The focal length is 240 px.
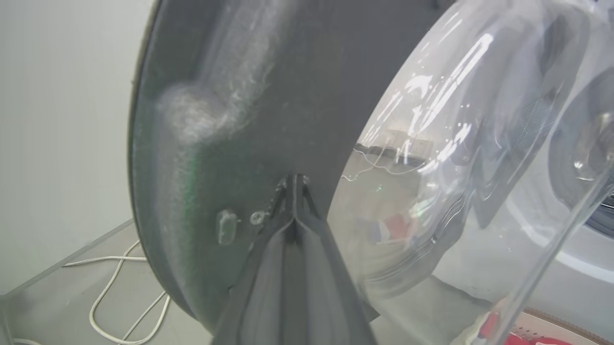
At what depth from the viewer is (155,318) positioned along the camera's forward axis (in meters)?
0.562

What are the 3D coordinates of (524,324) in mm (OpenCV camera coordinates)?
(416, 303, 416)

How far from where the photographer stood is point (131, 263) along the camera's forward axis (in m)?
0.739

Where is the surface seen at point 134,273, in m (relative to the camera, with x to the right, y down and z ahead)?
(-0.528, 0.334, 0.703)

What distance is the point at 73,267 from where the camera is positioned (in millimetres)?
722

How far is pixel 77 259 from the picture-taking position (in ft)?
2.460

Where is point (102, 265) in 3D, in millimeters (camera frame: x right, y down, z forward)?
(-660, 325, 732)

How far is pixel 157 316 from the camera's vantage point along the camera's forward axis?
0.567m

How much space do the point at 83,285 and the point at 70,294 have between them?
0.119 feet

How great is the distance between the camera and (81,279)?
2.255 feet

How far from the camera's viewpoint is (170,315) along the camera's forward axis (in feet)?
1.900

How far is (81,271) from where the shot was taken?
710 millimetres

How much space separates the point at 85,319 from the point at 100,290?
8.8 cm

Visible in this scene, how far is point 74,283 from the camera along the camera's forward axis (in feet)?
2.214
